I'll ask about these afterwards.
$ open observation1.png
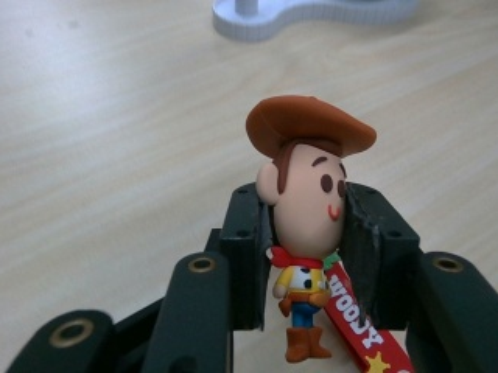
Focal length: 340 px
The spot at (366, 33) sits 31.0 centimetres from the camera.
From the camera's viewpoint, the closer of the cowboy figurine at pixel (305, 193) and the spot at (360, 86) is the cowboy figurine at pixel (305, 193).
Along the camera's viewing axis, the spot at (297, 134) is 9.6 centimetres out.
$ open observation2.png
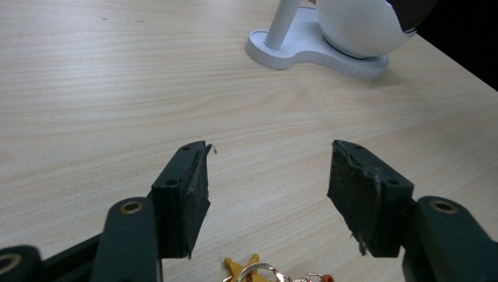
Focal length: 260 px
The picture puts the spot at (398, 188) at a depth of 6.9 centimetres.
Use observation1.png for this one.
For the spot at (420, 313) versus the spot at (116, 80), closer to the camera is the spot at (420, 313).
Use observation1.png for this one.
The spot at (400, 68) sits 27.9 centimetres from the camera.
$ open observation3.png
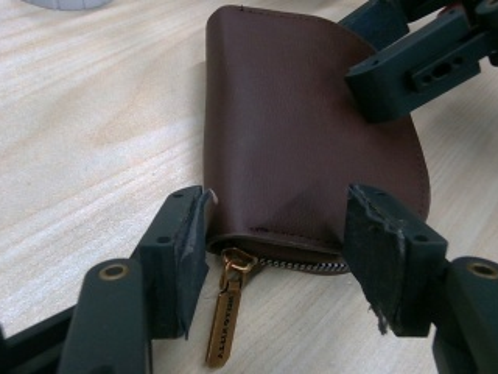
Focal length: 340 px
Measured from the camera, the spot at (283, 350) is 11.5 centimetres away.
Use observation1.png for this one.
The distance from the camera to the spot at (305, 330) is 8.6 centimetres.
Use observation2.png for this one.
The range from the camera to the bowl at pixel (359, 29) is 30.0 centimetres.
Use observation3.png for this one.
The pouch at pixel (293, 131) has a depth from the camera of 12.0 centimetres.
